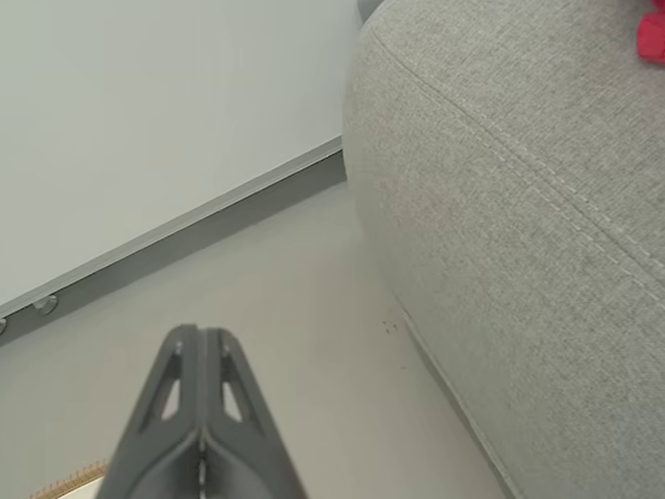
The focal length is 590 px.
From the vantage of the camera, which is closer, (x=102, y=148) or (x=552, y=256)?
(x=552, y=256)

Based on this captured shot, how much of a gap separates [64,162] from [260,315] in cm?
29.9

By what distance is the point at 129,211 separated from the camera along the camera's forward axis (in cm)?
73.4

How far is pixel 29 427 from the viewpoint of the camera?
678 millimetres

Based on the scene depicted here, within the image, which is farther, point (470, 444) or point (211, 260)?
point (211, 260)

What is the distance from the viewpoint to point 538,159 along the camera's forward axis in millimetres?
276

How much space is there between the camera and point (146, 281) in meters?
0.81

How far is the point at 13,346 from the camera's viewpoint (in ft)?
2.61

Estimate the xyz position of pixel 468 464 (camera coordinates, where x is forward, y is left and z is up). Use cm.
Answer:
(52.3, -11.1, -18.0)

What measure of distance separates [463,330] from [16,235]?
0.59 meters

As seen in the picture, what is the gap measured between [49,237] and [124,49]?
0.856ft

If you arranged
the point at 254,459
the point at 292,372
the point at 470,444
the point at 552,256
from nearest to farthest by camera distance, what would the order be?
the point at 254,459 → the point at 552,256 → the point at 470,444 → the point at 292,372

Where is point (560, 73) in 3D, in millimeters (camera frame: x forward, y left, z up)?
(288, -94, 74)

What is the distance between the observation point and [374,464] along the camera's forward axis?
1.777 feet

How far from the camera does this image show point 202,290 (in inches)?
30.04

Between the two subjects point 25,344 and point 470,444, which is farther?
point 25,344

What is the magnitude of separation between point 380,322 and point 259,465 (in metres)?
0.58

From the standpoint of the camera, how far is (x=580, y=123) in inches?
10.60

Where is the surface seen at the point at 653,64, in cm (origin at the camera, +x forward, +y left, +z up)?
(26.4, -11.9, 7.0)

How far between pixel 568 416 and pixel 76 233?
634mm

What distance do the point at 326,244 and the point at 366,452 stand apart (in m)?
0.28

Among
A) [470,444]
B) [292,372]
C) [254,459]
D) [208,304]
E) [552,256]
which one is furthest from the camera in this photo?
[208,304]

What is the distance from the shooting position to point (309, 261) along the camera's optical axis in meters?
0.74
